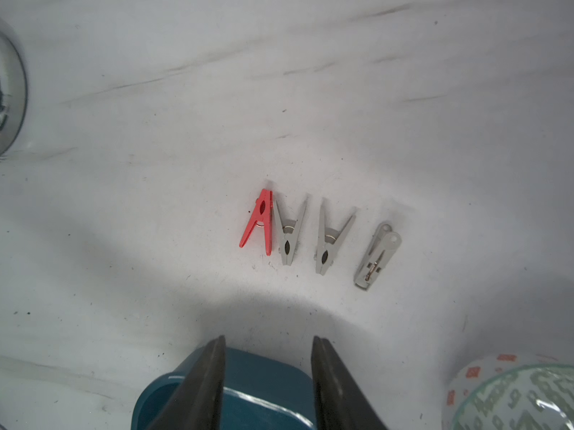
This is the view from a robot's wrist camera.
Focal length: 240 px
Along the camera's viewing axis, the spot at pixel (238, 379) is 7.3 in out.
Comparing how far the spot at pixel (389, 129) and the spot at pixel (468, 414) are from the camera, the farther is the spot at pixel (389, 129).
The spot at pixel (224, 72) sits 9.0 in from the camera.
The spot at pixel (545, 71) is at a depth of 7.9 in.
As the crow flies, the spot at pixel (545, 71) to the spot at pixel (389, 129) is 4.6 in.
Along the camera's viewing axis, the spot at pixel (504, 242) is 8.1 in out.
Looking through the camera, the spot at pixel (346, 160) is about 8.6 in away.
